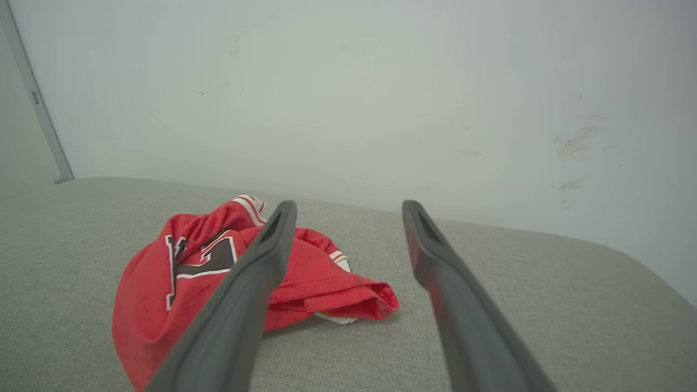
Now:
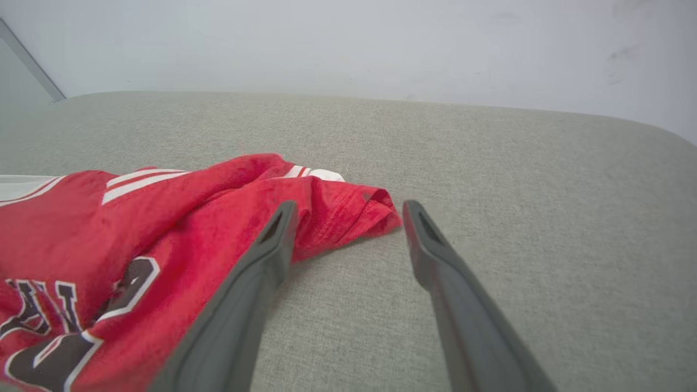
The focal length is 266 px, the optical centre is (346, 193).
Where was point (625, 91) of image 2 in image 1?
[577, 215]
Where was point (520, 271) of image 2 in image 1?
hidden
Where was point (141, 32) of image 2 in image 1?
[172, 133]
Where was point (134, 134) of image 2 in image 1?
[157, 220]
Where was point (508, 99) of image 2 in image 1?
[483, 216]
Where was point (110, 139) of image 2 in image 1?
[133, 222]
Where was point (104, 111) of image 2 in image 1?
[127, 195]
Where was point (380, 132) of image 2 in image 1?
[381, 238]
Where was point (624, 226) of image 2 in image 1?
[593, 330]
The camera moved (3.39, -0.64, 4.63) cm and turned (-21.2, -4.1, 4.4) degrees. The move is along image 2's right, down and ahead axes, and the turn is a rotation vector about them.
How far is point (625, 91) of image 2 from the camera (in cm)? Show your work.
Same point in image 1: (577, 215)
Lens distortion: too large to triangulate
Depth by eye ≈ 45.7 cm
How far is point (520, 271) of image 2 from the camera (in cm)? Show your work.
Same point in image 1: hidden, so can't triangulate
Depth by eye ≈ 18.6 cm
